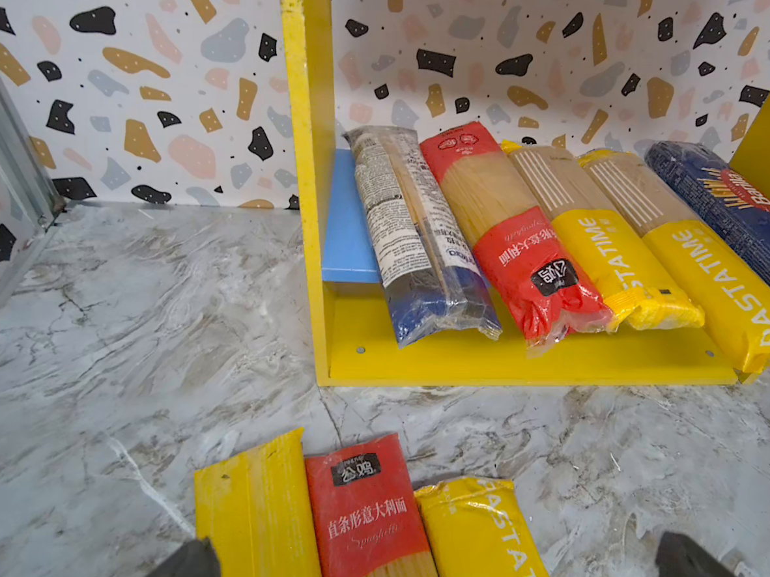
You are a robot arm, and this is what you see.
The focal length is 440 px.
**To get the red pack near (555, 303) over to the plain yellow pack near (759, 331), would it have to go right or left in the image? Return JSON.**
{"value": "right"}

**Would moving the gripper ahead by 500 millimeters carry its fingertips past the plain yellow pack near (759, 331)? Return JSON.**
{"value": true}

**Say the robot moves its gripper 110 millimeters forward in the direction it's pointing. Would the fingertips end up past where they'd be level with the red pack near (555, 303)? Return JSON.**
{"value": false}

